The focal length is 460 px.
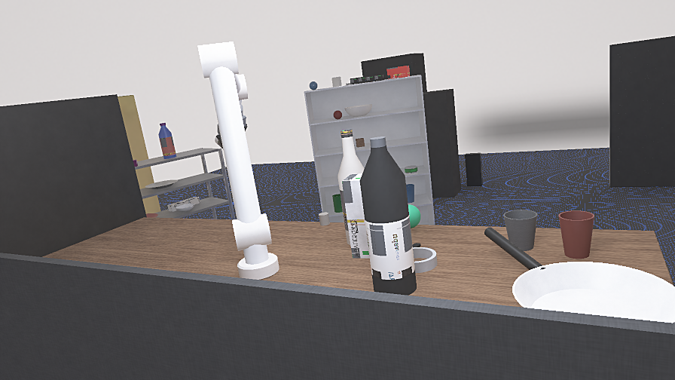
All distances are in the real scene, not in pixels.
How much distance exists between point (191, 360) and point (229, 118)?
1.781 feet

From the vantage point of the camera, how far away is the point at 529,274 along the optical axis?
32.77 inches

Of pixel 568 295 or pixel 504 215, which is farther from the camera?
pixel 504 215

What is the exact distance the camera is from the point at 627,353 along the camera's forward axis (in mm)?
429

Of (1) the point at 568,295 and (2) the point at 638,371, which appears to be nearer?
(2) the point at 638,371

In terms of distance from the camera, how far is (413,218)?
1.253 m

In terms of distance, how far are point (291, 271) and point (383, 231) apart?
12.88 inches

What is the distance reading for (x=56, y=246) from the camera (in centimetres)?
155.5

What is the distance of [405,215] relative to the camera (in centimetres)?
87.9

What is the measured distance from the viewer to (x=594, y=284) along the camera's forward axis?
2.702ft

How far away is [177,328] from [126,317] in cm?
12.3

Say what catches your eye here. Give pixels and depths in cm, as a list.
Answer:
- pan (590, 287): 82.6 cm
- bottle (387, 222): 86.6 cm
- cup (521, 228): 101.4 cm

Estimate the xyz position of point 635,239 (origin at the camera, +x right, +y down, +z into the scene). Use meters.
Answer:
(0.656, 0.109, 1.013)

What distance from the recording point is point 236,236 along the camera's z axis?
3.458 feet

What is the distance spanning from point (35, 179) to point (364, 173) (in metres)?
1.207

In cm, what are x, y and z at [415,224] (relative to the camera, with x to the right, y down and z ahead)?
(21.4, 9.4, 126.4)

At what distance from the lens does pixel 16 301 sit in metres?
0.966

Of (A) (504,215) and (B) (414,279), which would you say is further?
(A) (504,215)
